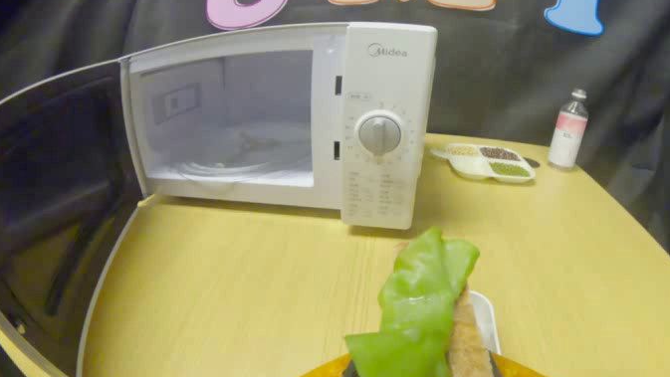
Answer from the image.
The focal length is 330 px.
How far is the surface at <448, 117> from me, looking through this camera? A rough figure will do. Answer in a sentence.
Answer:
The surface at <448, 117> lies at roughly 69 cm from the camera.
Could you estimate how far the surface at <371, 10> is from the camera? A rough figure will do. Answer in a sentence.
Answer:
Along the camera's viewing axis, the surface at <371, 10> is 60 cm out.
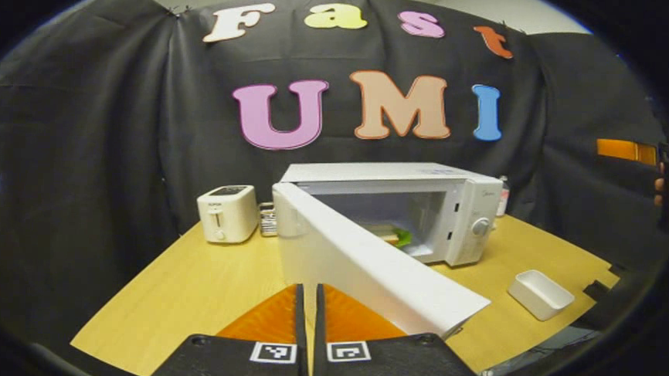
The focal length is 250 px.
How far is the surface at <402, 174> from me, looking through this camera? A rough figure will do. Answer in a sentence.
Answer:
The surface at <402, 174> lies at roughly 43 cm from the camera.
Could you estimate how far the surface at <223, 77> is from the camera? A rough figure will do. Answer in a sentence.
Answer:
Along the camera's viewing axis, the surface at <223, 77> is 71 cm out.
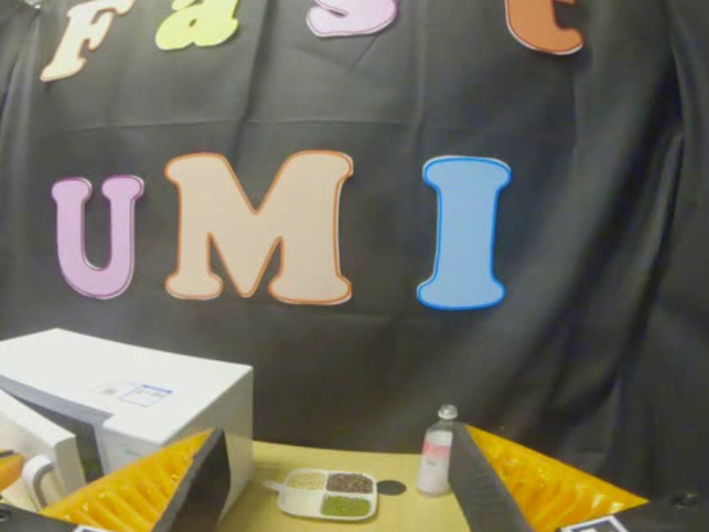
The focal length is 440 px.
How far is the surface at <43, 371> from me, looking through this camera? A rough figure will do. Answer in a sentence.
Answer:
The surface at <43, 371> lies at roughly 47 cm from the camera.
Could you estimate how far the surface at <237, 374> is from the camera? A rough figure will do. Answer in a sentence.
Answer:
Along the camera's viewing axis, the surface at <237, 374> is 60 cm out.
